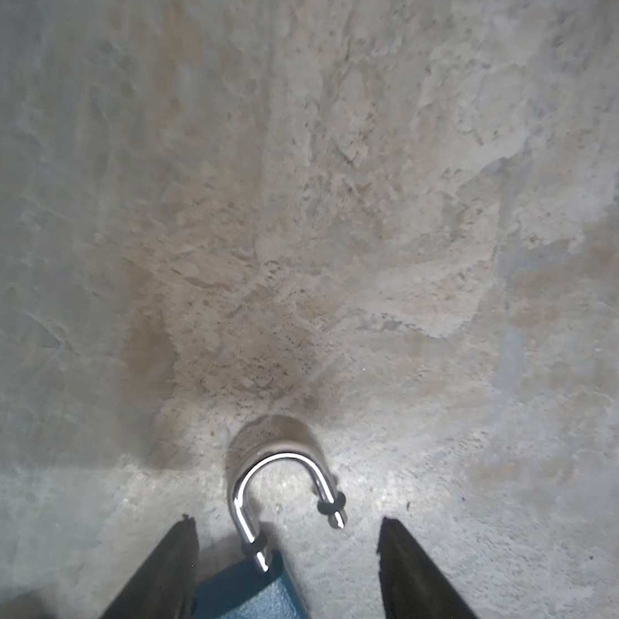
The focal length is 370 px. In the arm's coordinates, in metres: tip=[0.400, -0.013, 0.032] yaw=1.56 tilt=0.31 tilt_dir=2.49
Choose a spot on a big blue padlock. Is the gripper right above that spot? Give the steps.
Big blue padlock: pixel (249, 605)
Going straight down, the gripper lands at: (269, 479)
Gap right in the picture: about -0.008 m
Gap up in the picture: about -0.028 m
Picture right, in the arm's axes = (cos(yaw), sin(yaw)) = (cos(1.56), sin(1.56)) = (0.011, 1.000)
Picture up, in the arm's axes = (-sin(yaw), cos(yaw)) = (-1.000, 0.011)
Move = gap right * picture right + gap up * picture up = -0.008 * (0.011, 1.000) + (-0.028) * (-1.000, 0.011) = (0.028, -0.008) m
New position = tip + move = (0.400, -0.013) + (0.028, -0.008) = (0.428, -0.021) m
Length of the move = sqrt(0.028^2 + (-0.008)^2) = 0.029 m
Lined up (within 0.02 m)? 0.029 >= 0.02, so no
